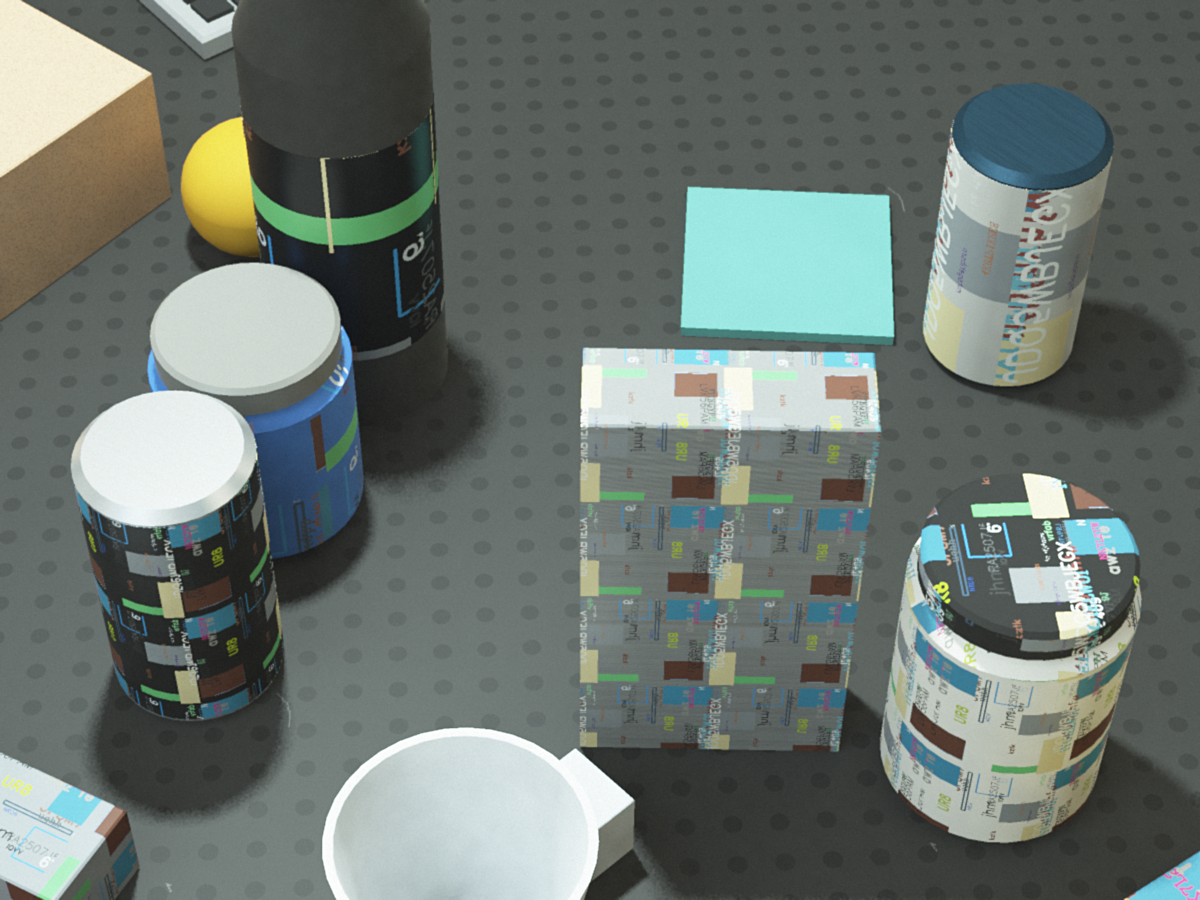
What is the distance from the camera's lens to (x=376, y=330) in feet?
3.33

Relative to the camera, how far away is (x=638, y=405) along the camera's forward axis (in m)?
0.81

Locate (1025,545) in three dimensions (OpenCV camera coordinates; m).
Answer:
(0.147, 0.033, 0.848)

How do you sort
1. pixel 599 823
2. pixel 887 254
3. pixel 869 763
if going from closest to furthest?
1. pixel 599 823
2. pixel 869 763
3. pixel 887 254

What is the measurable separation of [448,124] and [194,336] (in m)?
0.28

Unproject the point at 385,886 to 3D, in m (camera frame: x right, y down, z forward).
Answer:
(-0.075, 0.154, 0.863)

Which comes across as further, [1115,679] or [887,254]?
[887,254]

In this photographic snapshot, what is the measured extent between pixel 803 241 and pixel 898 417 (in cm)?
11.2

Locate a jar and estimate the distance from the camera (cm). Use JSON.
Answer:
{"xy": [1009, 656], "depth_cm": 83.1}

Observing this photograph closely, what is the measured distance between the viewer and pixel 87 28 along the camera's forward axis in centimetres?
124.0

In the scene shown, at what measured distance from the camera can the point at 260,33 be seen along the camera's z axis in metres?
0.92

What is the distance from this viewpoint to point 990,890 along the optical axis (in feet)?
2.94

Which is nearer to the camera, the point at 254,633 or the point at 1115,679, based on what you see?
the point at 1115,679

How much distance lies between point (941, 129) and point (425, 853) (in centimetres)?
49.4

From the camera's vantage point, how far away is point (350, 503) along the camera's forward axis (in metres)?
1.00

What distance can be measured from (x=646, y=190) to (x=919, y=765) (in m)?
0.37

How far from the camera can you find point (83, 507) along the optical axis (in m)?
0.87

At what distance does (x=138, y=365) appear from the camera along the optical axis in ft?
3.54
